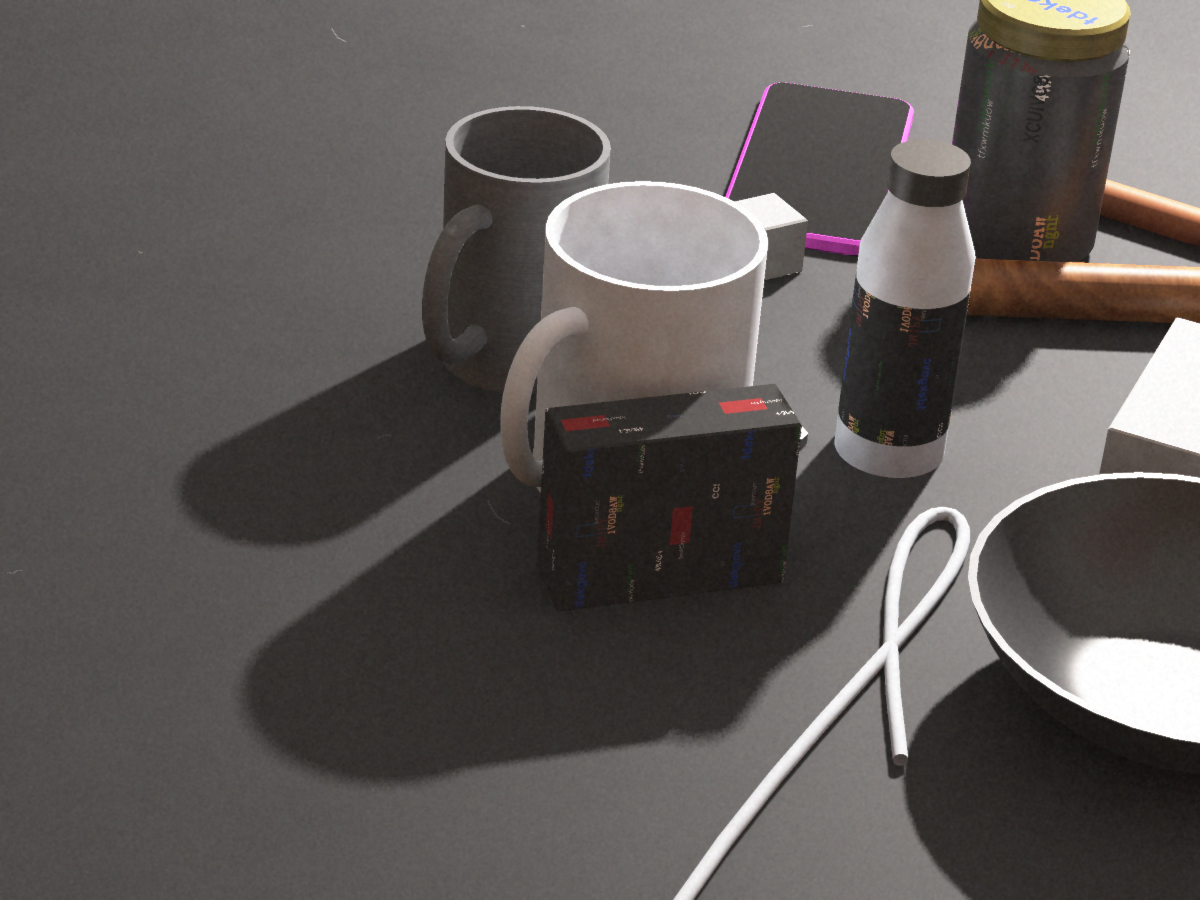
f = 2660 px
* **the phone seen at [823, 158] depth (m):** 1.26
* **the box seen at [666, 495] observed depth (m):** 0.95
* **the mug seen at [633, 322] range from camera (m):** 0.96
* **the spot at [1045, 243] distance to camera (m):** 1.18
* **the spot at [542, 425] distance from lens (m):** 1.01
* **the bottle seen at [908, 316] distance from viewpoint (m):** 1.01
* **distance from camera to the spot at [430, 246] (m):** 1.19
